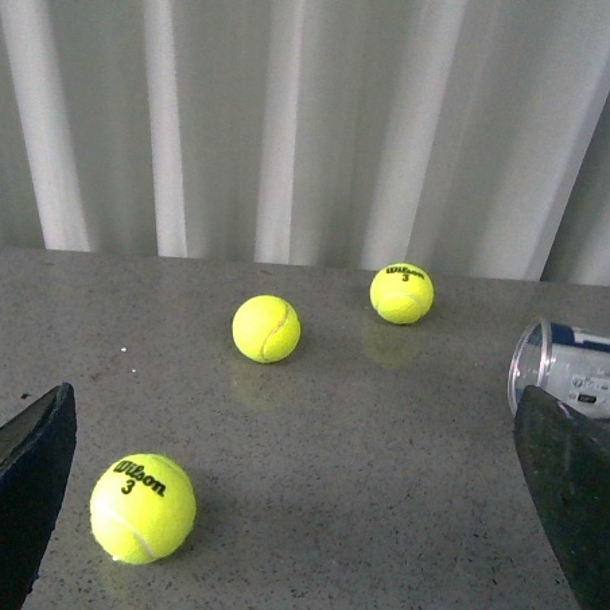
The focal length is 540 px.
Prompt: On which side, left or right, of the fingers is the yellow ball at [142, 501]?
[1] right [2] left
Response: [2] left

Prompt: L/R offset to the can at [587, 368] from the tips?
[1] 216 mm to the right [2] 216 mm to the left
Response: [1] 216 mm to the right

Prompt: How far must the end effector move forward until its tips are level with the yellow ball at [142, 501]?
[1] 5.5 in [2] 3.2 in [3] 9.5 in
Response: [1] 5.5 in

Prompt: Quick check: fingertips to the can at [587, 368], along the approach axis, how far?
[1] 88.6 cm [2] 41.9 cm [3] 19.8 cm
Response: [3] 19.8 cm

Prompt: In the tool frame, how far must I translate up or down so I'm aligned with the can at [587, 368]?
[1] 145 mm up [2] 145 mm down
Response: [2] 145 mm down

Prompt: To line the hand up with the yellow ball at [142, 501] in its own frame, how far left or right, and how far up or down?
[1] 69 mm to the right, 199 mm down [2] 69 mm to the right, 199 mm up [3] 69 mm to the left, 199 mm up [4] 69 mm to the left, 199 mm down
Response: [4] 69 mm to the left, 199 mm down

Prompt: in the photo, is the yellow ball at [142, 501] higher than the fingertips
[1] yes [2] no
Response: [2] no

